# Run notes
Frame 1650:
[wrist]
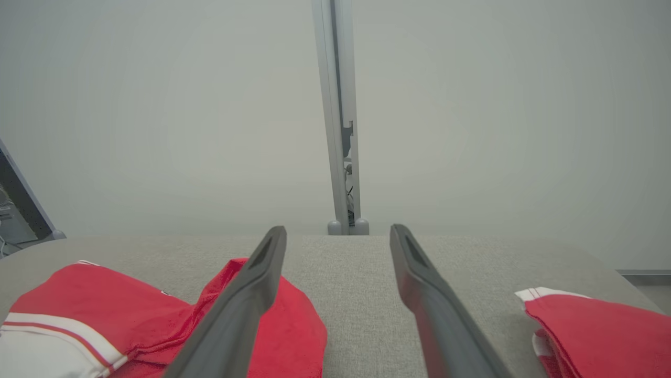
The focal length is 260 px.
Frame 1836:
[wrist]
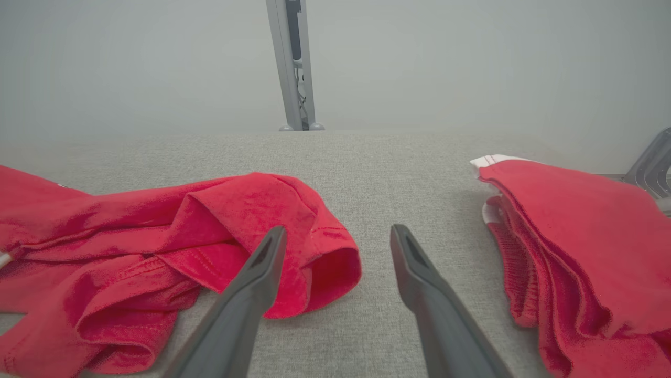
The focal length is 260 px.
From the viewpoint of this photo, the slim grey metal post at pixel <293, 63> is 561 mm away.
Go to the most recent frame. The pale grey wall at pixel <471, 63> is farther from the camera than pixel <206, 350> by 490 mm.
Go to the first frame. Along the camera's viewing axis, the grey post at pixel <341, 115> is 608 mm out.
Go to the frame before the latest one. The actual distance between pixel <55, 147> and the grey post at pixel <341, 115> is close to 833 mm.
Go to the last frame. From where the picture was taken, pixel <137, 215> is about 163 mm away.
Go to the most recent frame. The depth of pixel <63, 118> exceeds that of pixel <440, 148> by 296 mm.
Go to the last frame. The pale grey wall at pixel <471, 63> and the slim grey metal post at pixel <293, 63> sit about 383 mm from each other.
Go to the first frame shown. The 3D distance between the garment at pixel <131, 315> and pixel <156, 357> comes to 52 mm.
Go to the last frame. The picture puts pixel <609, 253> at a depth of 141 mm.
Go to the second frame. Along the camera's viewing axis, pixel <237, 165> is 289 mm out.
